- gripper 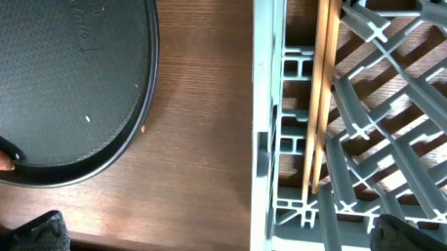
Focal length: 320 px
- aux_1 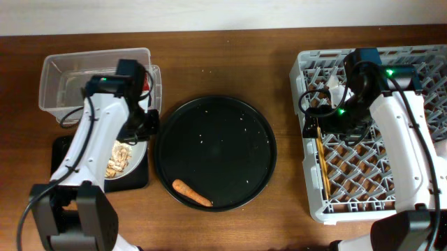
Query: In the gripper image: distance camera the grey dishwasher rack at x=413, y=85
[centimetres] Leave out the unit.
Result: 22.4
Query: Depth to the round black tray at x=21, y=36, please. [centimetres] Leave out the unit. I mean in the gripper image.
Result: 28.9
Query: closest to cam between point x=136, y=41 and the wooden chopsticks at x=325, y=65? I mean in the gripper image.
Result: wooden chopsticks at x=325, y=65
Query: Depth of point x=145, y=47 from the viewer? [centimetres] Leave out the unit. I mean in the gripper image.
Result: 27.2
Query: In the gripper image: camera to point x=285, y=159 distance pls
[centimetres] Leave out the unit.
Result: 29.5
